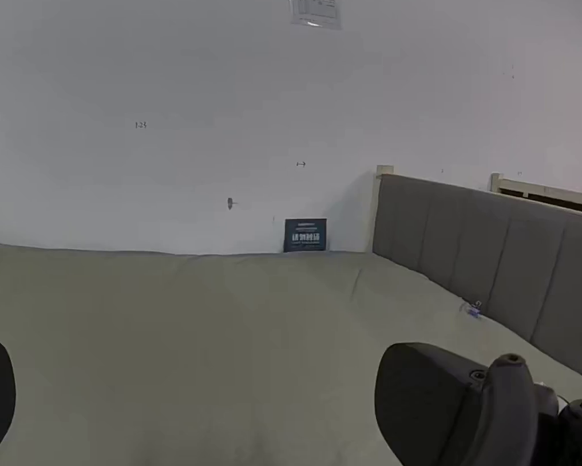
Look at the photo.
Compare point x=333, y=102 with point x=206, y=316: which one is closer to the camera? point x=206, y=316
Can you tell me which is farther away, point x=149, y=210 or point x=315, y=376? point x=149, y=210
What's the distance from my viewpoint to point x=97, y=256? 983 mm
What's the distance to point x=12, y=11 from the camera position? 712 mm
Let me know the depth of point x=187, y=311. 729 mm
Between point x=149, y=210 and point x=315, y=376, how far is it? 862 mm
